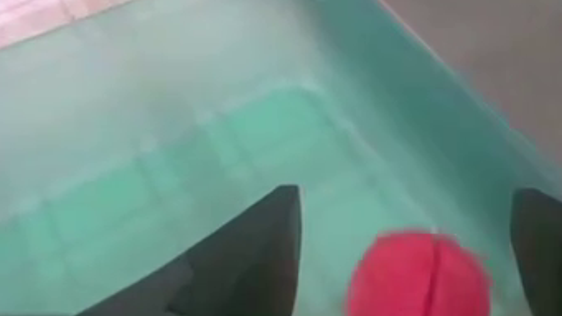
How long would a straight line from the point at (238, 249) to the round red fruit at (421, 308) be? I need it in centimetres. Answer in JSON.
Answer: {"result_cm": 9.0}
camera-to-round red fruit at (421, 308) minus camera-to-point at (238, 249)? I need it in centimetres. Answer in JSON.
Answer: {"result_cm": 7.2}
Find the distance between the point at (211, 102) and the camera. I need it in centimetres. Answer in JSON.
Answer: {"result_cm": 24.2}
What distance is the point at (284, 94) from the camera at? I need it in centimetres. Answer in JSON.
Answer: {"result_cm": 25.0}
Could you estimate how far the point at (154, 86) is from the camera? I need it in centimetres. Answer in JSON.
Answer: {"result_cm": 22.3}
